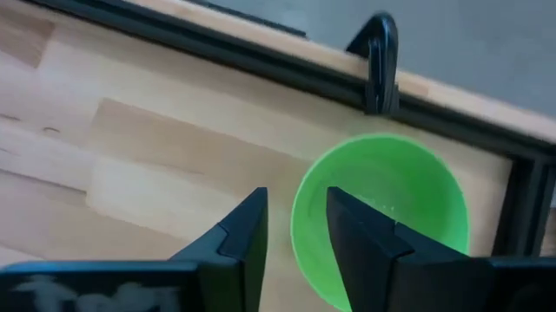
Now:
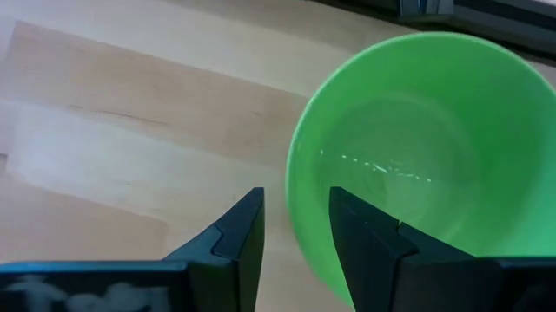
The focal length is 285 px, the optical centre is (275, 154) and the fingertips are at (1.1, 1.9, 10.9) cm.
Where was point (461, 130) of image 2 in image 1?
[406, 189]
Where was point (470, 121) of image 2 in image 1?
[411, 184]
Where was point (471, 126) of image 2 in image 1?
[412, 187]
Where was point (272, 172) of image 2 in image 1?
[279, 211]
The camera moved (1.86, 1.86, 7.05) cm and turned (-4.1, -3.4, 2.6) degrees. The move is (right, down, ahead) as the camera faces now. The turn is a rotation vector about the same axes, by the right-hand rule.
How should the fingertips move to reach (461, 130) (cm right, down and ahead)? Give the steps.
Match in image 1: (406, 189)
Lens distortion: small
With the camera's turn undone = (406, 189) rotated by (4.1, 3.4, -2.6) degrees = (427, 163)
Parallax in x = 427 - 461 = -34 px
Pixels from centre = 427 - 275 = 152 px
Depth = (focal length × move right - pixels from centre × move ahead) / parallax = (285 × 1.86 - 152 × 7.05) / (-34) = (530.1 - 1071.6) / (-34) = -541.5 / (-34) = 15.9 cm
Right of the camera = (x - centre x) × depth / focal length = (461 - 275) × 15.9 / 285 = 10.4 cm
Down from the camera = (y - centre y) × depth / focal length = (130 - 154) × 15.9 / 285 = -1.3 cm
Offset = (right, down, depth) - fingertips = (10.4, -1.3, 15.9) - (1.1, 1.9, 10.9) = (9.3, -3.2, 5.0) cm
Between the fingers? no
